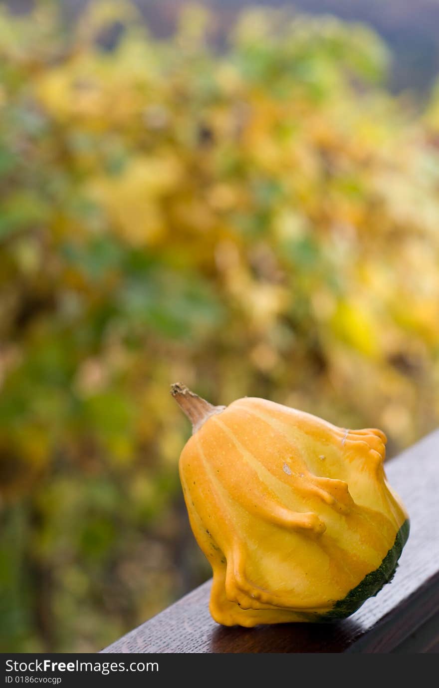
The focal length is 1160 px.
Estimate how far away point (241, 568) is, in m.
0.447
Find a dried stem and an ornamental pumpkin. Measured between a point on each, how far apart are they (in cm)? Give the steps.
Dried stem: at (193, 406), depth ~ 49.2 cm
Ornamental pumpkin: at (287, 511), depth ~ 45.0 cm
Gap across the image ~ 5.4 cm
Depth gap = 49.2 - 45.0 = 4.2 cm
Total distance = sqrt(gap across the image**2 + depth gap**2) = sqrt(5.4**2 + 4.2**2) = 6.8 cm
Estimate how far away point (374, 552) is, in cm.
46.1
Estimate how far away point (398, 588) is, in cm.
50.6
